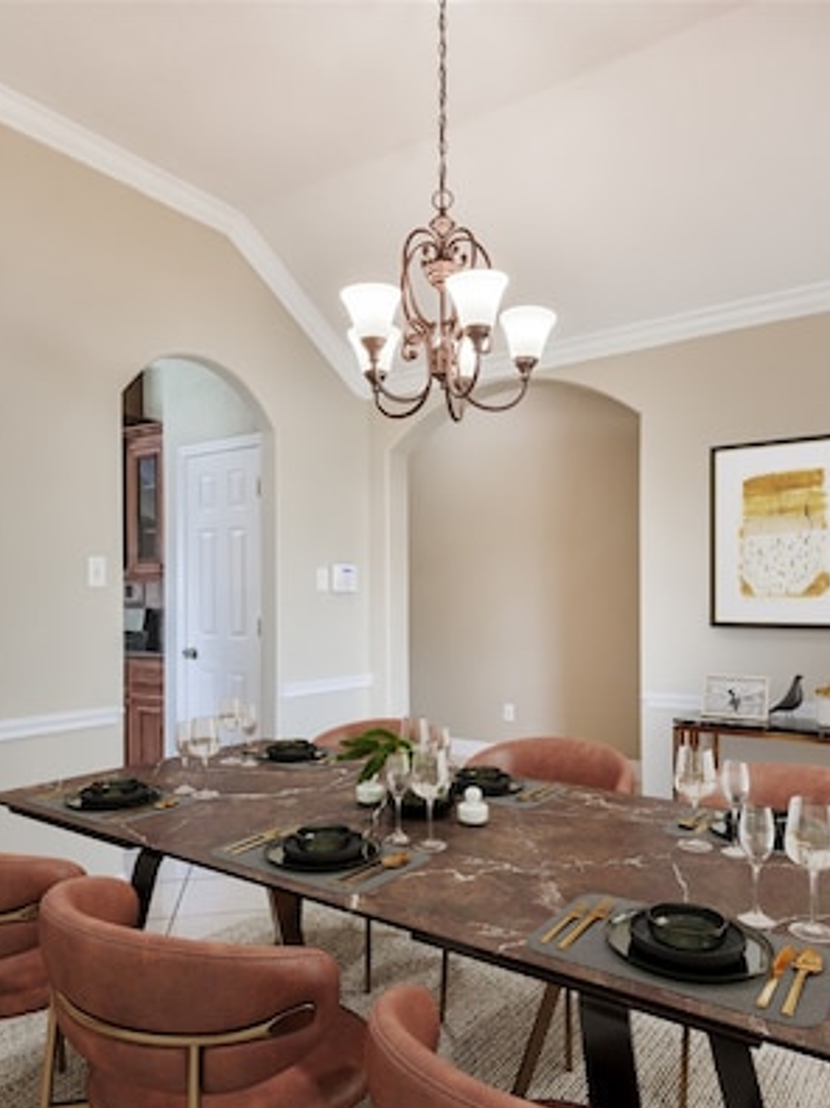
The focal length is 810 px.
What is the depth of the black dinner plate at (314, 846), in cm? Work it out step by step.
Edges: (265, 852), (376, 847)
Physical size ≈ 23.7 cm
Size in pixels = √((376 − 265)² + (852 − 847)²) = 111 px
Depth = focal length × physical size / size in pixels = 810 × 23.7 / 111 = 172.9 cm
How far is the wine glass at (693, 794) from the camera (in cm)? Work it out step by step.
Edges: (695, 745), (695, 850)
Physical size ≈ 24.3 cm
Size in pixels = 850 − 745 = 105 px
Depth = focal length × physical size / size in pixels = 810 × 24.3 / 105 = 187.5 cm
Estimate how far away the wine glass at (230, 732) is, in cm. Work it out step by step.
Edges: (226, 698), (232, 759)
Physical size ≈ 19.5 cm
Size in pixels = √((232 − 226)² + (759 − 698)²) = 61 px
Depth = focal length × physical size / size in pixels = 810 × 19.5 / 61 = 258.9 cm
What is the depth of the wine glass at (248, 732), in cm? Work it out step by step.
Edges: (247, 699), (247, 765)
Physical size ≈ 21.2 cm
Size in pixels = 765 − 699 = 66 px
Depth = focal length × physical size / size in pixels = 810 × 21.2 / 66 = 260.2 cm
